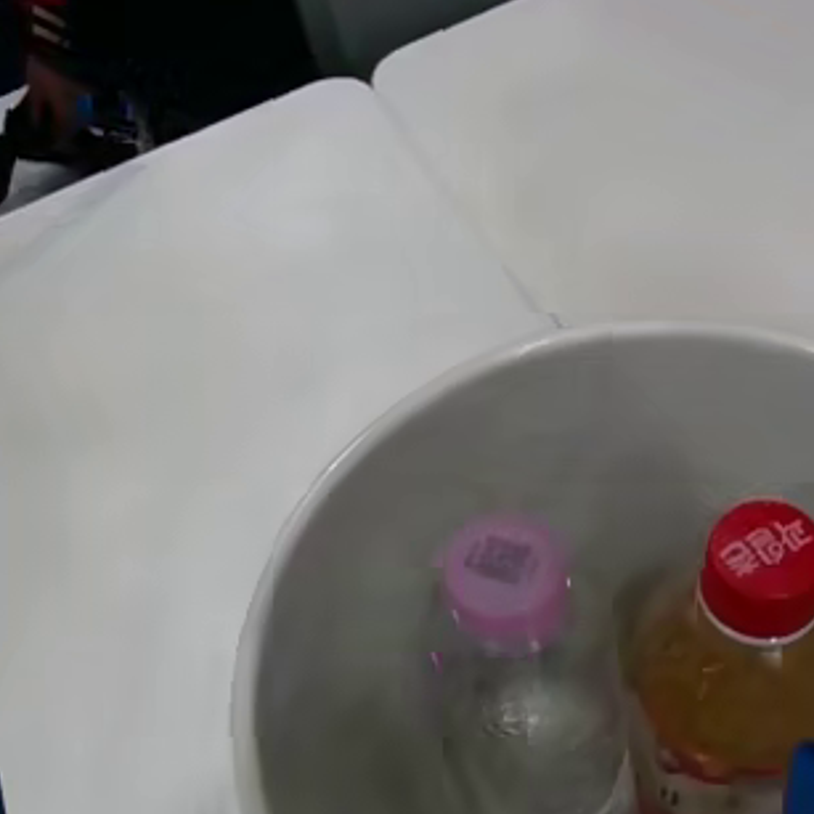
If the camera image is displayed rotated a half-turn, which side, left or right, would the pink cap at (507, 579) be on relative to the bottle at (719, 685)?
right
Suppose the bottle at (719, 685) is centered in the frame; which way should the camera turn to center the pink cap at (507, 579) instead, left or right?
left
